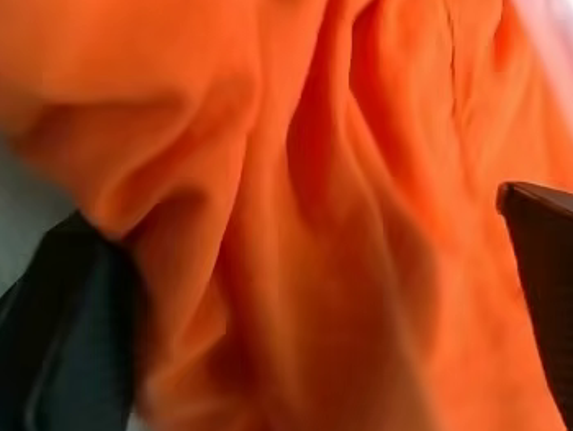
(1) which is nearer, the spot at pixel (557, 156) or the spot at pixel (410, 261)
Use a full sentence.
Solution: Comparing how far the spot at pixel (557, 156) and the spot at pixel (410, 261) are from the camera, the nearer is the spot at pixel (410, 261).
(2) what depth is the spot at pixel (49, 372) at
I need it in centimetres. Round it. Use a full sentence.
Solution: Relative to the camera, the spot at pixel (49, 372) sits at a depth of 6 centimeters.
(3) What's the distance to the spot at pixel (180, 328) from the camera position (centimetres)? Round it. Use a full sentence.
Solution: From the viewpoint of this photo, the spot at pixel (180, 328) is 8 centimeters away.
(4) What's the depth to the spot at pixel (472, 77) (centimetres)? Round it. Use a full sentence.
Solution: The camera sees the spot at pixel (472, 77) at a depth of 16 centimeters.
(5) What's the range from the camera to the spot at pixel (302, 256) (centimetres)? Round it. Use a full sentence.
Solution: The depth of the spot at pixel (302, 256) is 9 centimeters.
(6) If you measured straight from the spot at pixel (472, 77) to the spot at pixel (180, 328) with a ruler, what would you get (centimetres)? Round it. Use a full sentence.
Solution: The 3D distance between the spot at pixel (472, 77) and the spot at pixel (180, 328) comes to 11 centimeters.
